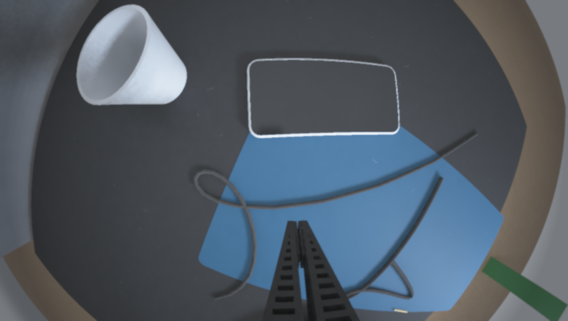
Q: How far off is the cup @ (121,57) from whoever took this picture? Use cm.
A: Roughly 12.8 centimeters from the viewpoint.
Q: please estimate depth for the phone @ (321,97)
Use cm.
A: 18.6 centimeters, roughly.
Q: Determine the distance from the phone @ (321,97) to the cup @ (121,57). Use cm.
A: 19.6 centimeters
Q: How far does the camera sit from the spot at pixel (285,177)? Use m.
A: 0.201 meters from the camera.
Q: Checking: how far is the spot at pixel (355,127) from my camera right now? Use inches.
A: The spot at pixel (355,127) sits about 7.6 inches away.
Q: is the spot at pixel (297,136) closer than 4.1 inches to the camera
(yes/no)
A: no
